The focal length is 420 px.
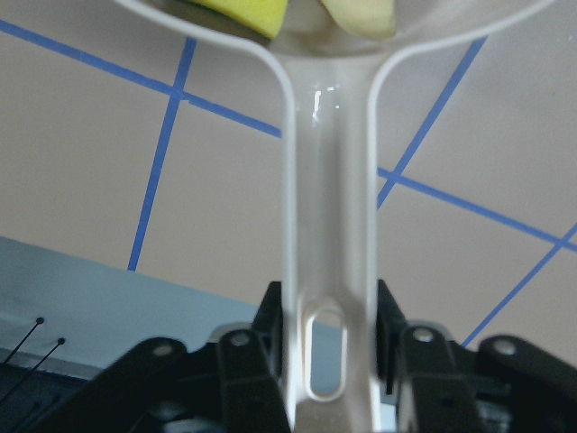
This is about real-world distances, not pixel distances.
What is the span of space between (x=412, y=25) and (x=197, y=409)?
17.6cm

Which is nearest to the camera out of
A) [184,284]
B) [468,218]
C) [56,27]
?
[56,27]

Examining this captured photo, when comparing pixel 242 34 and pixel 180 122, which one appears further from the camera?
pixel 180 122

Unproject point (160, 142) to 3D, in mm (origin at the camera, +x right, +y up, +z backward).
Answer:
(-132, 73, -416)

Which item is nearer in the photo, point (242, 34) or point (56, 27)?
point (242, 34)

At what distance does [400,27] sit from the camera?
0.611 feet

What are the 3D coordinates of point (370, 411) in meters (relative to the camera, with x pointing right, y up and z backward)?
(0.026, -0.066, -0.140)

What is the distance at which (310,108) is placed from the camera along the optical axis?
0.506 ft

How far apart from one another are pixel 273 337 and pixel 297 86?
91 mm

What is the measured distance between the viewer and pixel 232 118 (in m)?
0.404

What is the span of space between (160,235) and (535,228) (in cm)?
42.7

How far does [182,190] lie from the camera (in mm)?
445

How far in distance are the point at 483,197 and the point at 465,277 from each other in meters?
0.112

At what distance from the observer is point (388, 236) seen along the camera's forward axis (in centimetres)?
48.2

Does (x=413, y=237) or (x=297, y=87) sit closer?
(x=297, y=87)

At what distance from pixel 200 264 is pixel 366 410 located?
376 mm

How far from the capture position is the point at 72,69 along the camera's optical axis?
0.382m

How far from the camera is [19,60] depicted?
1.247 ft

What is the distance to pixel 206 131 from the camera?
410mm

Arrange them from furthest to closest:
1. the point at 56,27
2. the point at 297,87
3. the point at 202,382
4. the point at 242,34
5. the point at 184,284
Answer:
the point at 184,284, the point at 56,27, the point at 242,34, the point at 297,87, the point at 202,382

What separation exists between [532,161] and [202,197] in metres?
0.348

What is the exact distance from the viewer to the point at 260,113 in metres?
0.401

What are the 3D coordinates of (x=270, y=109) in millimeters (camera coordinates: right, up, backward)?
(-21, 101, -399)
